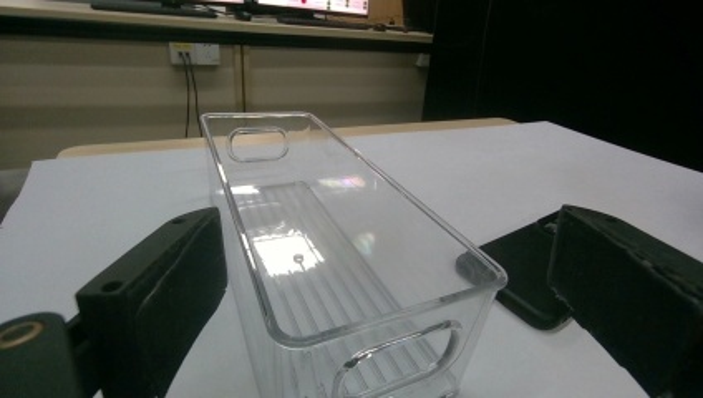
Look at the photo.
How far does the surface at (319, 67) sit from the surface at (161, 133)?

That's roughly 72.3 centimeters.

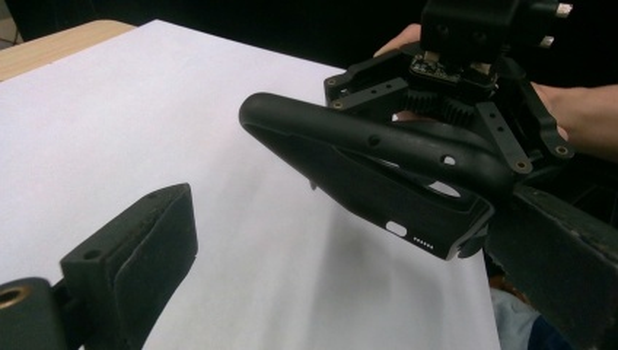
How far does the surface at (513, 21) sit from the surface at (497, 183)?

That's roughly 11.7 centimeters.

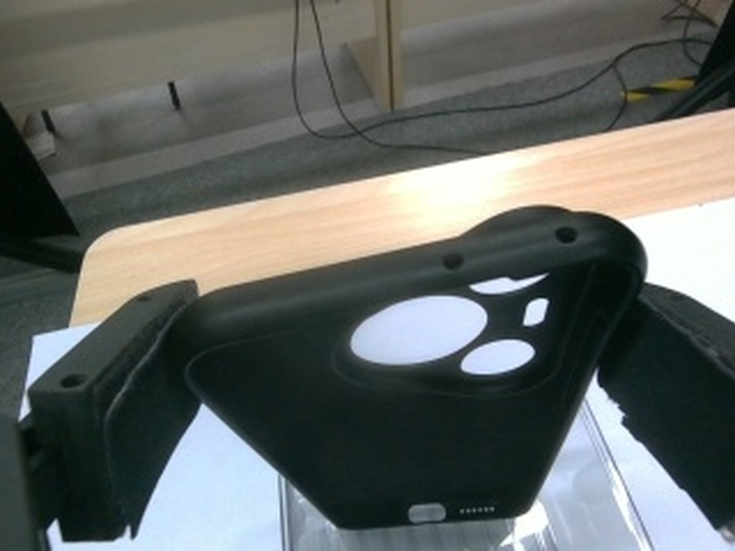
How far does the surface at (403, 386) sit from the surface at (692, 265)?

That's roughly 25.5 centimeters.

